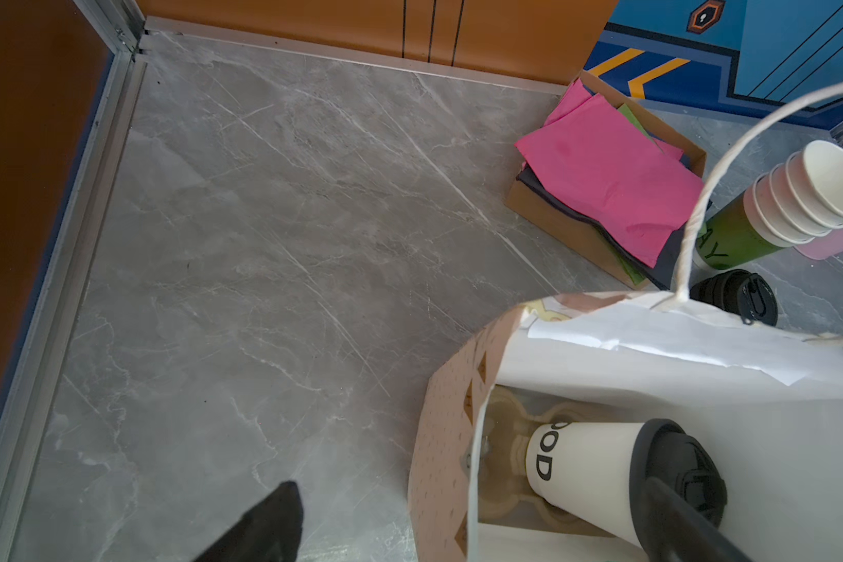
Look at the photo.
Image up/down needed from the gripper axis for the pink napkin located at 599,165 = up
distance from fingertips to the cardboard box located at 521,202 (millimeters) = 378
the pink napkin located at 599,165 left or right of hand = right
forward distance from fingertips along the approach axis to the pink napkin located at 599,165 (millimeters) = 405
